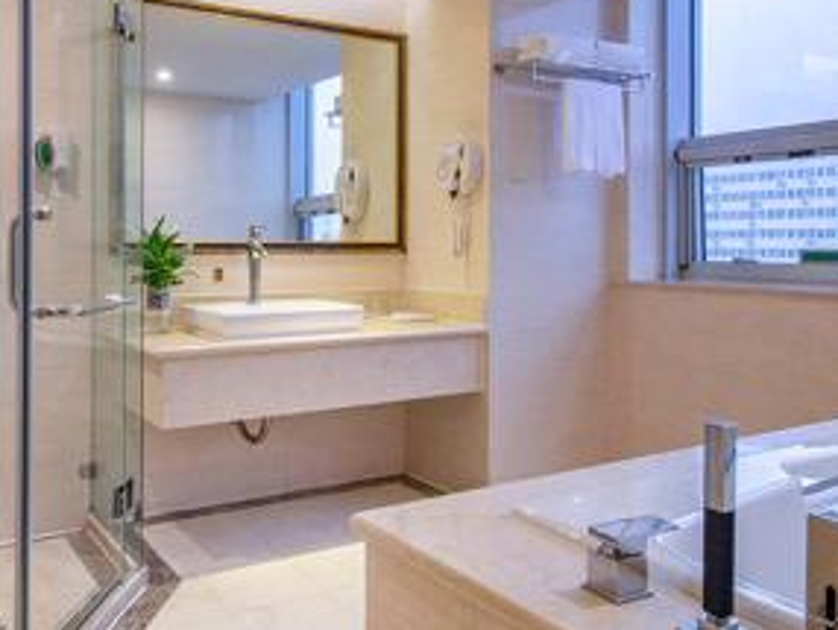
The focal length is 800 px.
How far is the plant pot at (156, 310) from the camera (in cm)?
281.2
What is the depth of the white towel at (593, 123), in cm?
308.0
